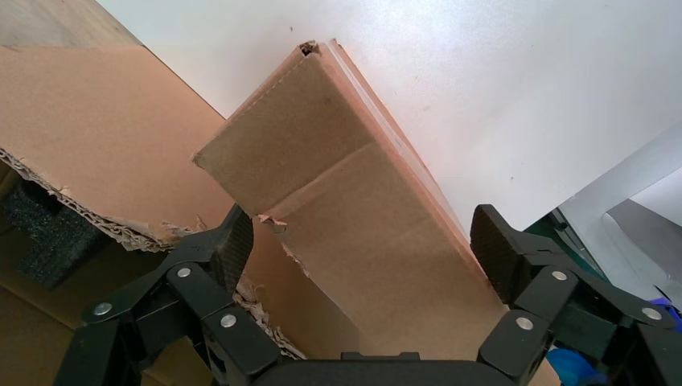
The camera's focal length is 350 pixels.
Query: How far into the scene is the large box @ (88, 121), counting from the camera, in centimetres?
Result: About 21.0 cm
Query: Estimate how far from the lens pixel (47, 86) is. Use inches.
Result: About 8.0 in
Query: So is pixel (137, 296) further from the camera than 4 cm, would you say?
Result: Yes
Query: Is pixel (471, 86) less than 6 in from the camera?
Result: No
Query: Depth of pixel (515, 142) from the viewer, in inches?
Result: About 15.5 in
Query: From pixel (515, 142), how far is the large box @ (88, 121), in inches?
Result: About 15.6 in
